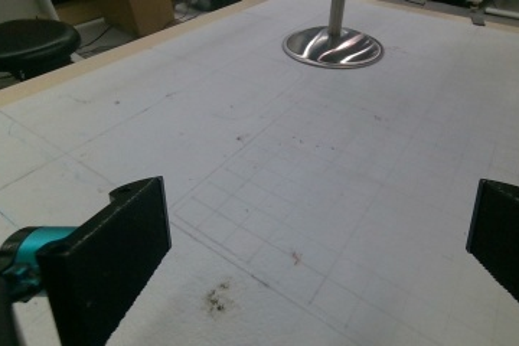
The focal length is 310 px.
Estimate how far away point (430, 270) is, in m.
0.20
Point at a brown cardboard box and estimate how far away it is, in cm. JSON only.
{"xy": [142, 16], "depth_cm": 195.2}
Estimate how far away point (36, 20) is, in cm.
109.3
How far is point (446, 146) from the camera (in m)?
0.30
